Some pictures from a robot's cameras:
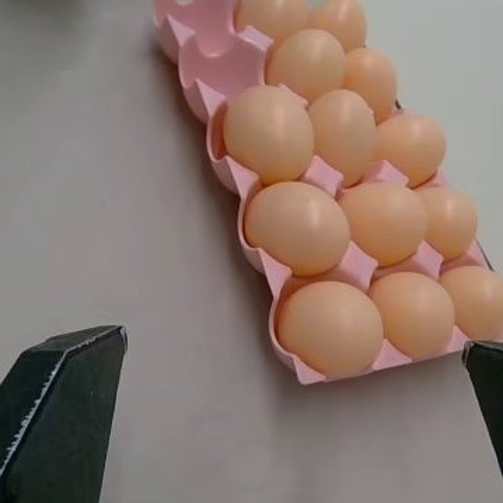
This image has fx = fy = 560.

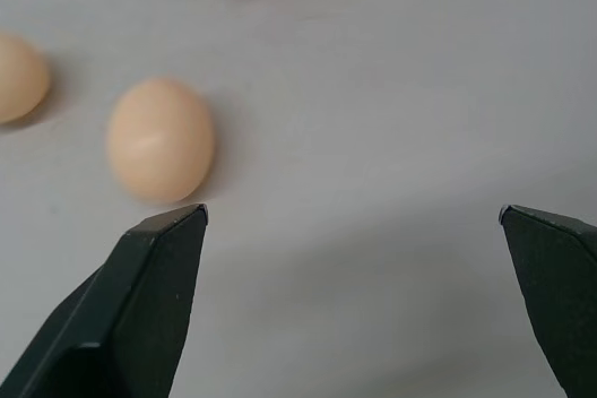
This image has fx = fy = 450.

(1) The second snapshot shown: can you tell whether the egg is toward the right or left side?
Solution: left
